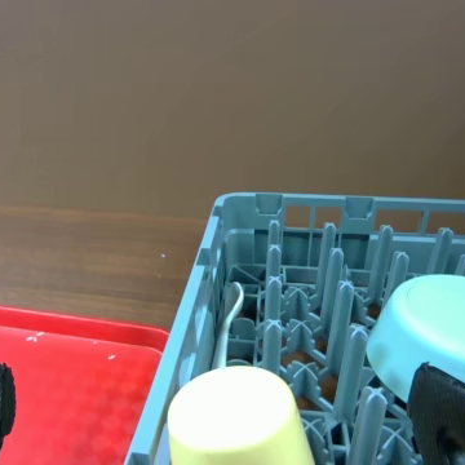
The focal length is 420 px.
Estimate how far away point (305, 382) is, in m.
0.311
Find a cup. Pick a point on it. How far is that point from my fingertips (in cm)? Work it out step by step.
Where the fingertips would meet: pixel (209, 384), depth ≈ 9.5 cm
Cup: pixel (235, 426), depth ≈ 16.8 cm
Forward = object depth − fingertip depth = 16.8 − 9.5 = 7.3 cm
Right of the fingertips ≈ 1.0 cm
Down from the fingertips ≈ 4.4 cm
Straight-line distance = √(forward² + right² + down²) = √(7.3² + 1.0² + 4.4²) = 8.6 cm
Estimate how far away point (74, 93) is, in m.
0.611
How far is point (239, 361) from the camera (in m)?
0.351
